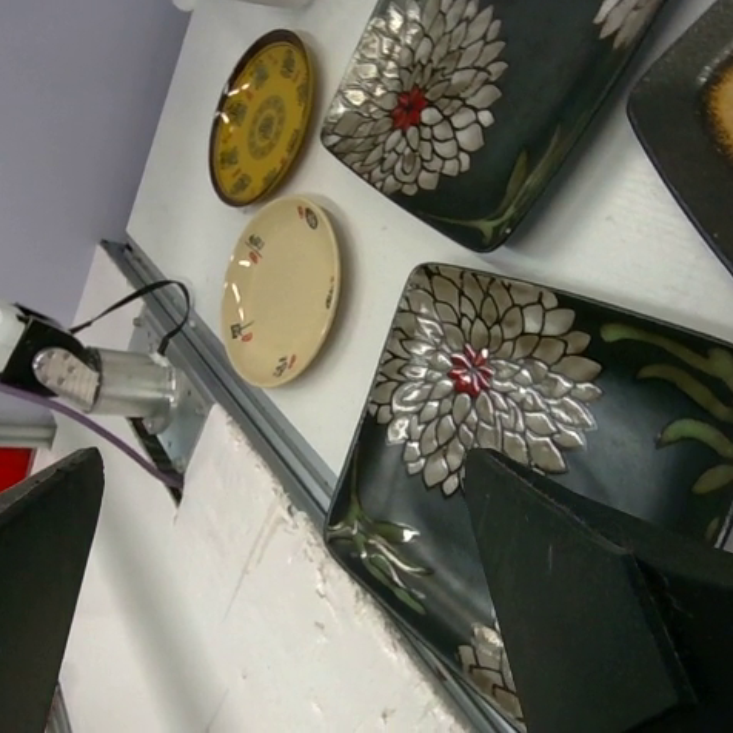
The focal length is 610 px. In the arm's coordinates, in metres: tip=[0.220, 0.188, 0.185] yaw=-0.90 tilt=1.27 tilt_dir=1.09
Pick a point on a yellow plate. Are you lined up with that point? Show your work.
Yellow plate: pixel (285, 271)
Where the gripper would land if lowered vertically: (623, 475)
Error right in the picture ≈ -0.241 m
Error up in the picture ≈ 0.169 m
Picture right, in the arm's axes = (cos(yaw), sin(yaw)) = (cos(-0.90), sin(-0.90)) = (0.622, -0.783)
Picture up, in the arm's axes = (-sin(yaw), cos(yaw)) = (0.783, 0.622)
Move = error right × picture right + error up × picture up = -0.241 × (0.622, -0.783) + 0.169 × (0.783, 0.622) = (-0.018, 0.294) m
New position = tip + move = (0.220, 0.188) + (-0.018, 0.294) = (0.202, 0.482) m
Distance to move = √((-0.018)² + 0.294²) = 0.295 m
Lined up (within 0.02 m)? 0.295 ≥ 0.02, so no
